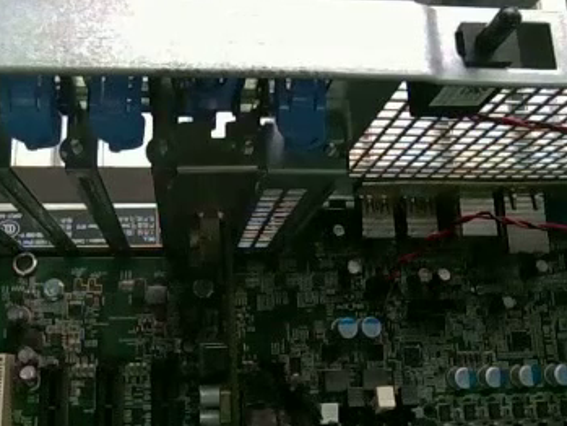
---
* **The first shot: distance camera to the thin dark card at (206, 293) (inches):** 9.9
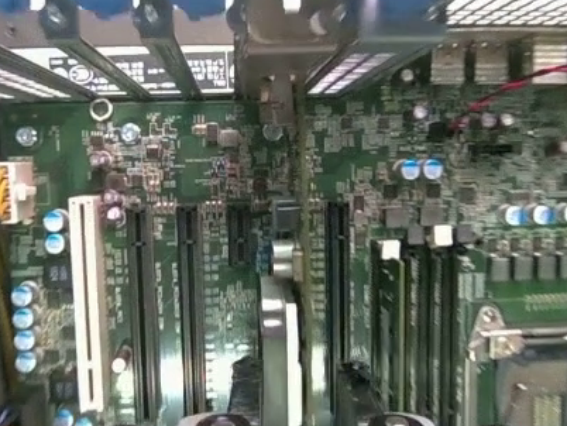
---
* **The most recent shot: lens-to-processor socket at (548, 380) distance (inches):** 9.8
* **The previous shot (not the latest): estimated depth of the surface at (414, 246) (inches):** 10.5
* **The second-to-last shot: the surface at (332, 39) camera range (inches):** 4.7
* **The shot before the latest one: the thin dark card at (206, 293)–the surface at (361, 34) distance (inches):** 6.0
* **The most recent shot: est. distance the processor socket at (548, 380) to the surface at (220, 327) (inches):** 5.8
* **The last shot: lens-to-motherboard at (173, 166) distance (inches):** 9.0
